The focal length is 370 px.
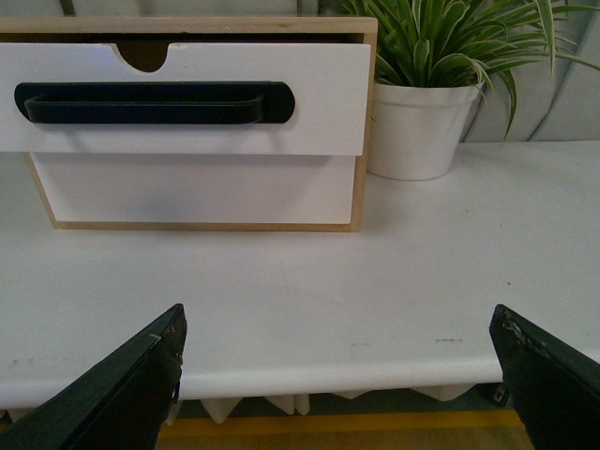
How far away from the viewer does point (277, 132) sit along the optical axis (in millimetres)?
290

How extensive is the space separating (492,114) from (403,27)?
0.29 metres

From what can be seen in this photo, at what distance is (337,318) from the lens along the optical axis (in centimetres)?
30.5

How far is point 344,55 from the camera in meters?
0.26

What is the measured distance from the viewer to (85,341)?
0.936 feet

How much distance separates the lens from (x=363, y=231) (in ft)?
1.39

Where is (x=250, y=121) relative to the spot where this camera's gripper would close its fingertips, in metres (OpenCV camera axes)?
(-0.042, -0.097, 0.155)

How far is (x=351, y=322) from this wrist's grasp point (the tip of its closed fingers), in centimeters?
21.1

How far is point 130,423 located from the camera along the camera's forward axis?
74mm

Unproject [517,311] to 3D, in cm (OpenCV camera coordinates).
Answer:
(18.3, 6.9, 31.1)

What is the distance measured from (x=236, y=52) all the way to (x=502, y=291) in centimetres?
29.8

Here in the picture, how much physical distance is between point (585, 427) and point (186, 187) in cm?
37.8

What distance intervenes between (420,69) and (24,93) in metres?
0.42

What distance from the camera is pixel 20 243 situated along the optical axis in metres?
0.40

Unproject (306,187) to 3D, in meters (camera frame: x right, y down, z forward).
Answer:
(0.006, -0.044, 0.393)

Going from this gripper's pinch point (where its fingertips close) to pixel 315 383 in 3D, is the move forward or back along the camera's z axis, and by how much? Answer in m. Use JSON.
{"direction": "forward", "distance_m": 0.160}

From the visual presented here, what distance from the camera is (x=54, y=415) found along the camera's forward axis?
0.06 meters

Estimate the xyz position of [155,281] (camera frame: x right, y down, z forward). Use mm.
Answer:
(-135, 49, 347)

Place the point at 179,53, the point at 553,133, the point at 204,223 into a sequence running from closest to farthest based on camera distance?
the point at 179,53, the point at 204,223, the point at 553,133

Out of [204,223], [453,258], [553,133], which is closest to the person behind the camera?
[453,258]

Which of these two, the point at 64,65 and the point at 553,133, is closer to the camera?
the point at 64,65

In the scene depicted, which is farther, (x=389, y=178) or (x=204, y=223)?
(x=389, y=178)

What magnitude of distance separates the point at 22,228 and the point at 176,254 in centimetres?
20.5

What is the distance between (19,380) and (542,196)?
595mm

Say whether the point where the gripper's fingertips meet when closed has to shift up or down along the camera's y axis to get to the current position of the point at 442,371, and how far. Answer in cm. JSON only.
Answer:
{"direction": "down", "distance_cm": 7.9}

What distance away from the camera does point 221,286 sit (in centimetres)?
34.2

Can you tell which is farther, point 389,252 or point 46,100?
point 389,252
